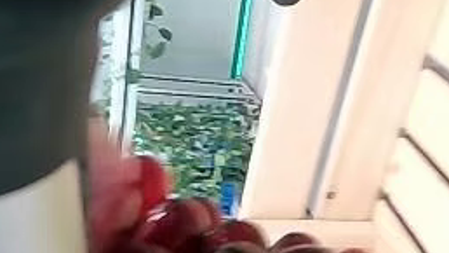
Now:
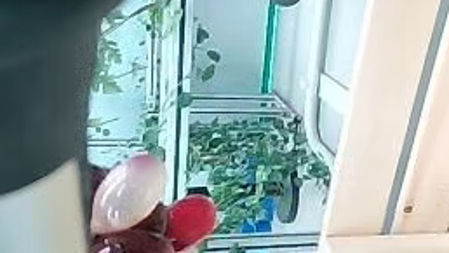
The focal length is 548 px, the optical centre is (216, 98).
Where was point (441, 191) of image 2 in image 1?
[364, 178]
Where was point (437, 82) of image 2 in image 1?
[362, 71]
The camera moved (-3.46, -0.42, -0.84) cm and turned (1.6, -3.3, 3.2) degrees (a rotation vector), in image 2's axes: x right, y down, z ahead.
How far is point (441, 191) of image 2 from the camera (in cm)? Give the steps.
Match in image 1: (364, 178)
Lens distortion: small
Without the rotation = (364, 178) rotated by (-1.6, 3.3, -3.2) degrees = (404, 186)
Disparity in x = 404 - 441 = -37 px
Pixels from centre = 404 - 216 = 188 px
Depth = (focal length * move right - pixels from centre * move ahead) / disparity = (548 * (-3.46) - 188 * (-0.84)) / (-37) = (-1896.08 - (-157.92)) / (-37) = -1738.16 / (-37) = 47.0 cm
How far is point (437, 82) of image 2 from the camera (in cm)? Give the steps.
Match in image 1: (362, 71)
Lens distortion: small
Without the rotation = (362, 71) rotated by (-1.6, 3.3, -3.2) degrees = (395, 77)
Disparity in x = 395 - 437 = -42 px
Pixels from centre = 395 - 216 = 179 px
Depth = (focal length * move right - pixels from centre * move ahead) / disparity = (548 * (-3.46) - 179 * (-0.84)) / (-42) = (-1896.08 - (-150.36)) / (-42) = -1745.72 / (-42) = 41.6 cm
